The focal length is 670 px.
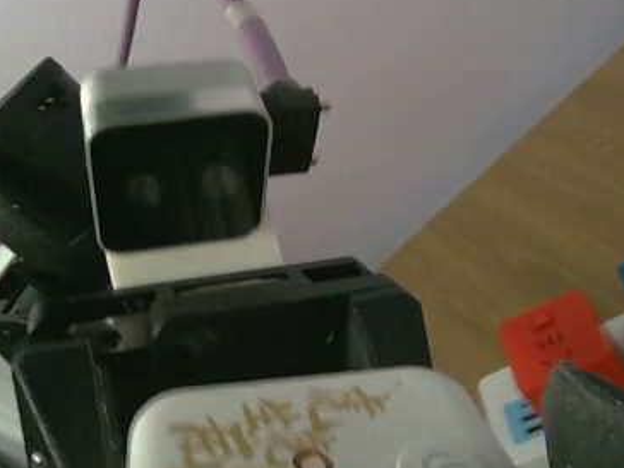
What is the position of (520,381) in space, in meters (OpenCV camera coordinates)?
(0.126, 0.089, 0.436)

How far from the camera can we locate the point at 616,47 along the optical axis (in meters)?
0.824

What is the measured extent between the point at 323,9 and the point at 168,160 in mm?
588

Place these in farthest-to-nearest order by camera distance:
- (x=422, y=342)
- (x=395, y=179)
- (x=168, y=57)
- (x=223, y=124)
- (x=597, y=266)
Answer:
(x=395, y=179)
(x=168, y=57)
(x=597, y=266)
(x=422, y=342)
(x=223, y=124)

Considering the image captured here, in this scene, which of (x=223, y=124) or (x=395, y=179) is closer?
(x=223, y=124)

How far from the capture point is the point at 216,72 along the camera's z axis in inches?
6.05

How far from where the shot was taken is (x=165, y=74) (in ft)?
0.493

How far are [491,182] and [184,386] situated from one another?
622 millimetres

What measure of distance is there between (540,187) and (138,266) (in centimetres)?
58.5

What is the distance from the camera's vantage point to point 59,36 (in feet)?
2.053

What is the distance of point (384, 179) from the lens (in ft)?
2.600

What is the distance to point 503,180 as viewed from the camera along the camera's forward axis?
73.6cm

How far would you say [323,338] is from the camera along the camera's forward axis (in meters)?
0.186

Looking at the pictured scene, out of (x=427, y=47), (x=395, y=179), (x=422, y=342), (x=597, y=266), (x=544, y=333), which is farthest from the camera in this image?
(x=395, y=179)

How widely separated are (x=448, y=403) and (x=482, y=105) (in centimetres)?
72.8

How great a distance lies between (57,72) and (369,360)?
0.467ft

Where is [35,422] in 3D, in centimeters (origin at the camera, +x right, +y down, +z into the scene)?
(-6.3, 4.3, 15.0)

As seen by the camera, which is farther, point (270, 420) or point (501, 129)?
point (501, 129)

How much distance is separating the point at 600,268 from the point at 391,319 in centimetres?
45.4

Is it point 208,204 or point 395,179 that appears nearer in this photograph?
point 208,204

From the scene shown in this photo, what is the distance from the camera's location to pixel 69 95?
0.221m

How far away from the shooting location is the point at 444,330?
2.099ft

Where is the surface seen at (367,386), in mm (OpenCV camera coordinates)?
(9, 25, 116)
